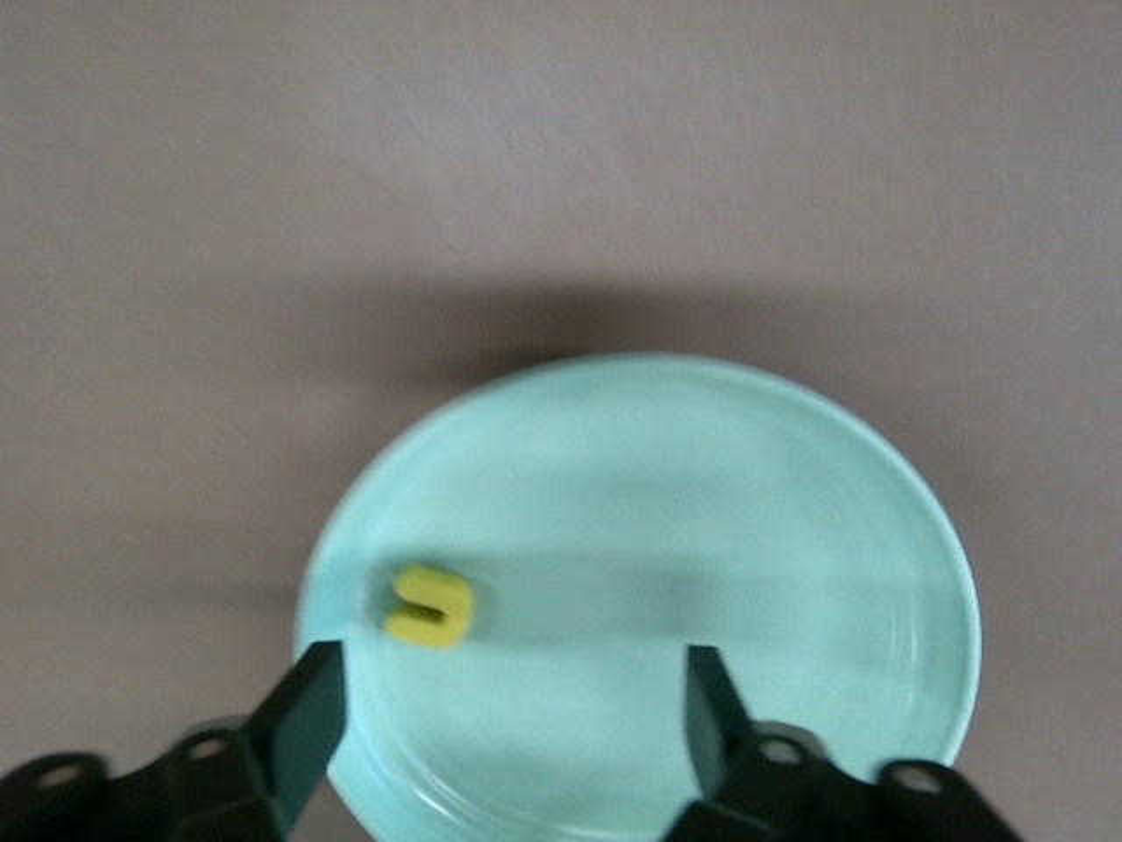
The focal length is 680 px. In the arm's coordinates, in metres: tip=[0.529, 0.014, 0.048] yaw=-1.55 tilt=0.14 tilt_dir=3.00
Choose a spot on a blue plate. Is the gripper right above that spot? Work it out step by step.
Blue plate: pixel (637, 507)
Where the gripper would land: (533, 571)
Error right in the picture ≈ 0.032 m
Error up in the picture ≈ 0.021 m
Picture right, in the arm's axes = (cos(yaw), sin(yaw)) = (cos(-1.55), sin(-1.55)) = (0.021, -1.000)
Picture up, in the arm's axes = (-sin(yaw), cos(yaw)) = (1.000, 0.021)
Move = error right × picture right + error up × picture up = 0.032 × (0.021, -1.000) + 0.021 × (1.000, 0.021) = (0.022, -0.032) m
New position = tip + move = (0.529, 0.014) + (0.022, -0.032) = (0.551, -0.018) m
Length of the move = √(0.022² + (-0.032)²) = 0.039 m
Lined up (within 0.02 m)? 0.039 ≥ 0.02, so no
